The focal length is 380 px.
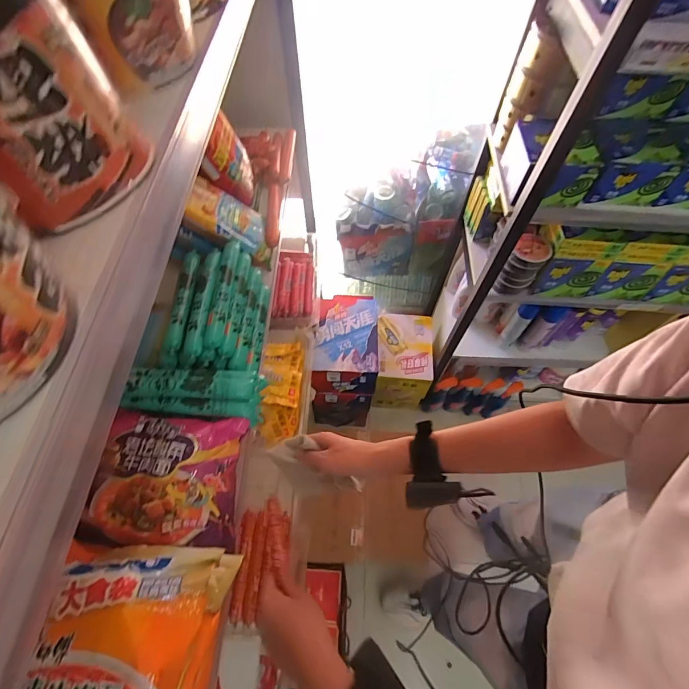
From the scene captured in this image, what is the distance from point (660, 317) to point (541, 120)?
2.293 feet

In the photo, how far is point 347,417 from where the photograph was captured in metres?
1.47

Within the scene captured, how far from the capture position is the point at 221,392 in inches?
16.66

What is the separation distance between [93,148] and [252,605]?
0.67 m

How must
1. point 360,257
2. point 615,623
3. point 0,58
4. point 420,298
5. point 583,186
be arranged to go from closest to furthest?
point 0,58
point 615,623
point 583,186
point 360,257
point 420,298

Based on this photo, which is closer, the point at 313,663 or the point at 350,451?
the point at 313,663

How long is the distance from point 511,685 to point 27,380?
82.1cm

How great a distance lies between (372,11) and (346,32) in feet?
0.44

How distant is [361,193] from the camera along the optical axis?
50.87 inches

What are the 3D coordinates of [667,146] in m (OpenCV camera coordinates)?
(0.583, -0.357, 0.683)

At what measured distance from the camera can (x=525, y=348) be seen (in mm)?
1215

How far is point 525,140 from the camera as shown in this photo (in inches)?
27.45

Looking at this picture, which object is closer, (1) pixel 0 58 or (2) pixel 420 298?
(1) pixel 0 58

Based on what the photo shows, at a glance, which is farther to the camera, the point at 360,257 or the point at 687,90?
the point at 360,257

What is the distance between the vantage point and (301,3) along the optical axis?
1.04 metres

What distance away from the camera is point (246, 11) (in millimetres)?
721

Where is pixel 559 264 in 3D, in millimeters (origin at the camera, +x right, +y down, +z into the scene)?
(497, -184, 875)

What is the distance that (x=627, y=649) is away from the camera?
29.0cm

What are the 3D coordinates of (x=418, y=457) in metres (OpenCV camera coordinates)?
(0.097, 0.148, 0.492)

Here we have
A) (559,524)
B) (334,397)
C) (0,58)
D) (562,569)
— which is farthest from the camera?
(334,397)

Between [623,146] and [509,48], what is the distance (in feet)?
2.25

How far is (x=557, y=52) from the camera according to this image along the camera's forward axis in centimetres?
63.4

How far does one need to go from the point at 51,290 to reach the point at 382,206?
4.018 feet
